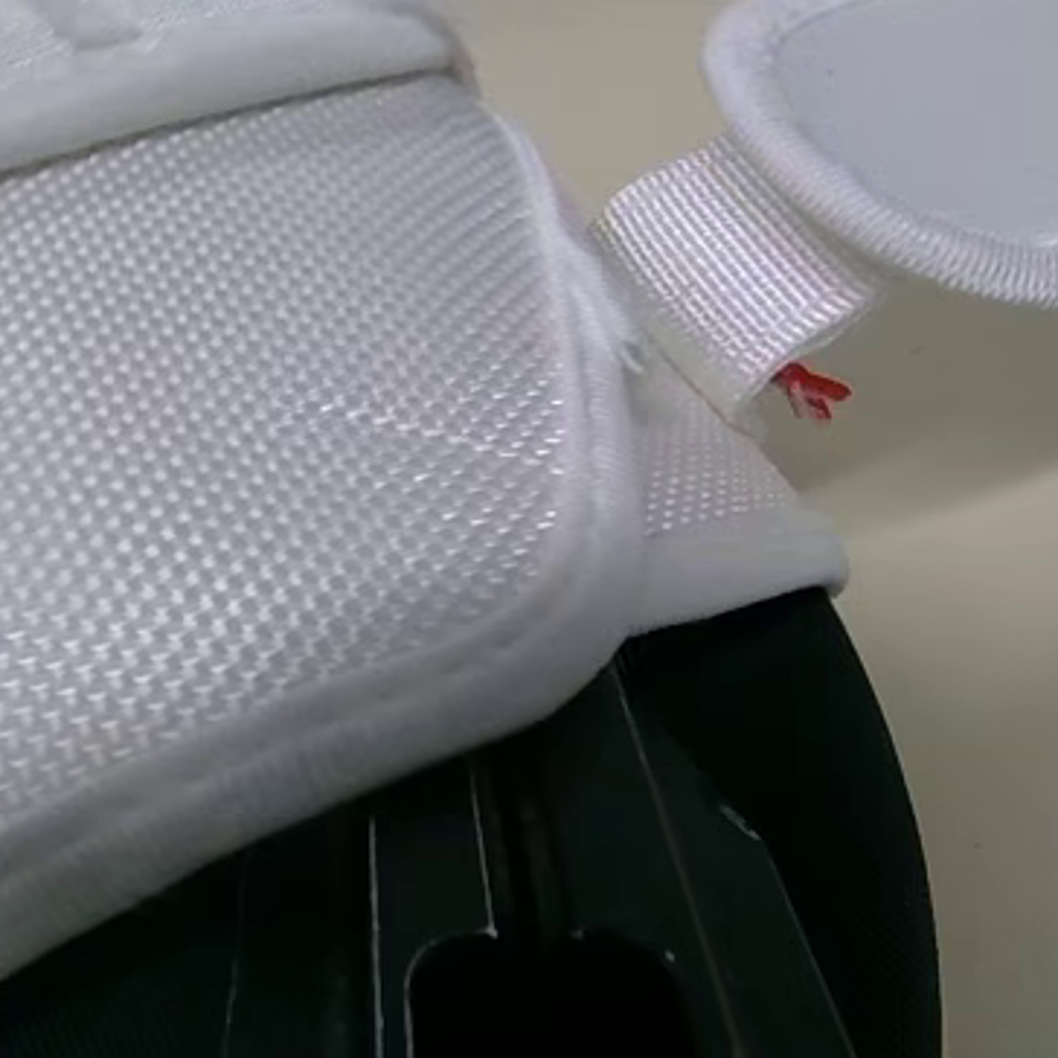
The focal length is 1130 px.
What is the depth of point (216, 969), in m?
0.063
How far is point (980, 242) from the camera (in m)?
0.091
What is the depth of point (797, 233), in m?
0.096
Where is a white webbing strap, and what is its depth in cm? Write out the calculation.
Position in the image: (748, 289)
Edge pixels: (644, 179), (802, 353)
Span in the image = sqrt((802 - 644)^2 + (353 - 179)^2) = 235 px
Physical span: about 2.1 cm
Depth = focal length * physical span / span in the image = 1130 * 2.1 / 235 = 10.1 cm
